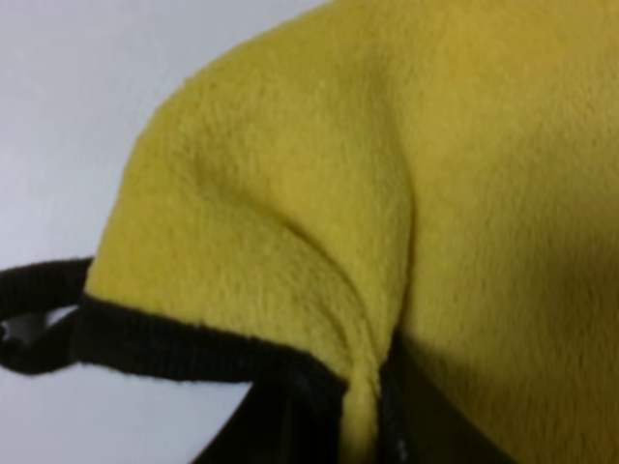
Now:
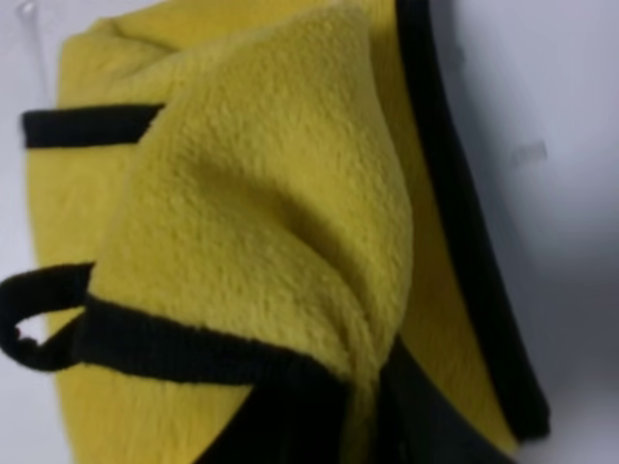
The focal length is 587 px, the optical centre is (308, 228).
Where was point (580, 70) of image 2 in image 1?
out of view
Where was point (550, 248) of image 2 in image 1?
out of view
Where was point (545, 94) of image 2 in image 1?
out of view
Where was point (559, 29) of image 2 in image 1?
out of view
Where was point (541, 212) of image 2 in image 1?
out of view
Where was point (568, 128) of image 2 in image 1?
out of view
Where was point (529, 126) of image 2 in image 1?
out of view
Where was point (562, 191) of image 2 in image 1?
out of view
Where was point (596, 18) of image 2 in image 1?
out of view
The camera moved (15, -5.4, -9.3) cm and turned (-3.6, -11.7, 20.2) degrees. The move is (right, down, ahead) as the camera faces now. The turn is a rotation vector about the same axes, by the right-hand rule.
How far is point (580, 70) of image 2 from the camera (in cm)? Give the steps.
Same point in image 1: out of view, so can't triangulate
Estimated depth ≈ 17.5 cm
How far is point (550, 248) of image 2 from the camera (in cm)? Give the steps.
Same point in image 1: out of view, so can't triangulate
Estimated depth ≈ 17.7 cm
